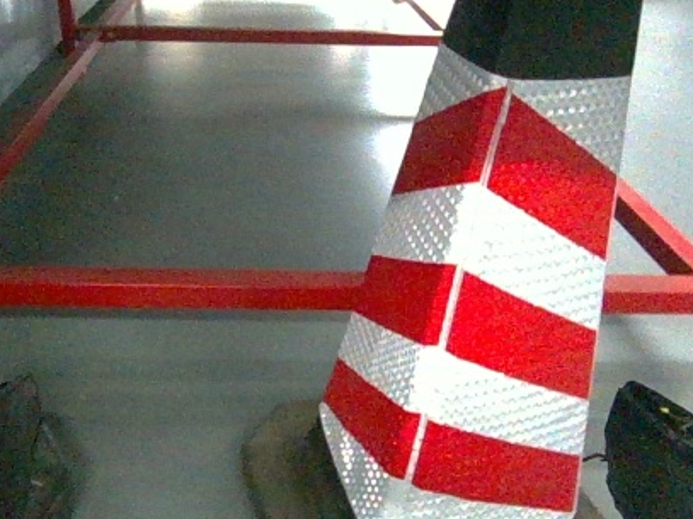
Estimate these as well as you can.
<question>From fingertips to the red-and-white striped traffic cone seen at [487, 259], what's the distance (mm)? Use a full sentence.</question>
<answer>From the fingertips, the distance to the red-and-white striped traffic cone seen at [487, 259] comes to 419 millimetres.</answer>
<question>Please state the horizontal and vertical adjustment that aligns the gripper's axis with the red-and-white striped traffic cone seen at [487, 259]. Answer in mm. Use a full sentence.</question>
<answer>The in-plane displacement from the gripper axis to the red-and-white striped traffic cone seen at [487, 259] amounts to 152 millimetres to the right and 180 millimetres down.</answer>
